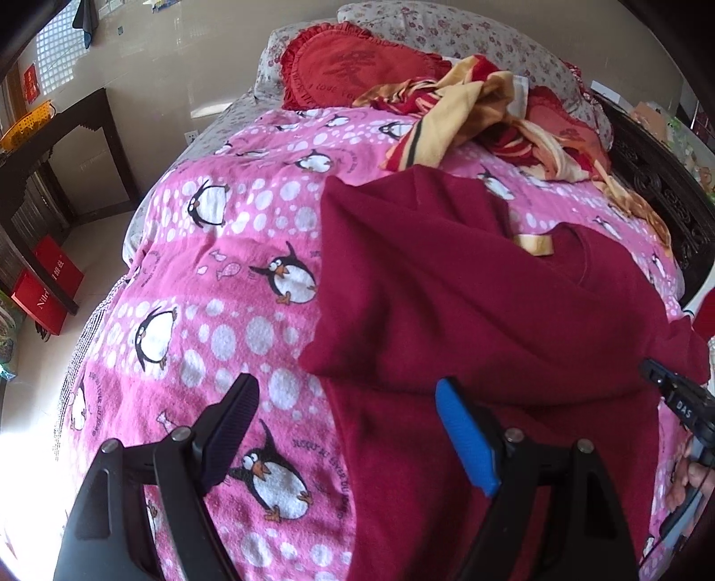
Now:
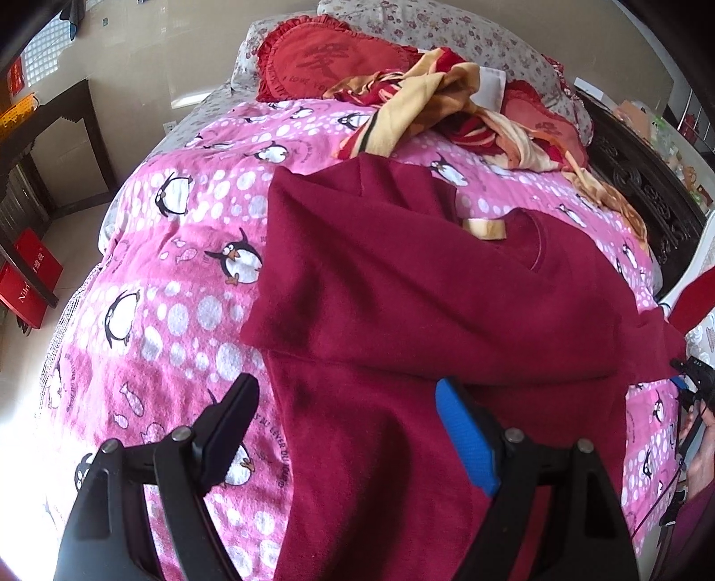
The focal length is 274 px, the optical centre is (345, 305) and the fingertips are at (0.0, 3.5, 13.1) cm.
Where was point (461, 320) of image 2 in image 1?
[520, 340]
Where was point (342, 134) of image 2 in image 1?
[385, 144]
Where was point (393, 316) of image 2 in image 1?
[458, 338]
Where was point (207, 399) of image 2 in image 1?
[259, 430]
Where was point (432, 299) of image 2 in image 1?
[493, 320]
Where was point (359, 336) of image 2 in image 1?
[425, 361]
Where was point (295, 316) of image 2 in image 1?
[362, 341]
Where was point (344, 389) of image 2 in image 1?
[411, 417]
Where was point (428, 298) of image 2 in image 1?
[491, 319]
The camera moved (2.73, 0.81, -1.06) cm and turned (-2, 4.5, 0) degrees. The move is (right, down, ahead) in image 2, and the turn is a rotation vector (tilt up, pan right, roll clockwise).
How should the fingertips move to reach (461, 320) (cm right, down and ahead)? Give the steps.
In image 1: (520, 340)
Lens distortion: too large to triangulate
Depth ≈ 17.7 cm
Right of the camera ≈ 8.0 cm
Down from the camera ≈ 1.0 cm
Offset = (right, down, depth) − fingertips = (8.0, 1.0, 17.7) − (0.0, 3.5, 13.1) = (8.0, -2.5, 4.6) cm
Between the fingers? no
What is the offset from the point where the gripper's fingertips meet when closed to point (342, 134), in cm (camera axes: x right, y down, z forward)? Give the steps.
In image 1: (385, 144)
Lens distortion: too large to triangulate
Depth ≈ 26.5 cm
Right of the camera ≈ -0.4 cm
Down from the camera ≈ -19.3 cm
Offset = (right, down, depth) − fingertips = (-0.4, -19.3, 26.5) − (0.0, 3.5, 13.1) = (-0.4, -22.8, 13.4) cm
Between the fingers? no
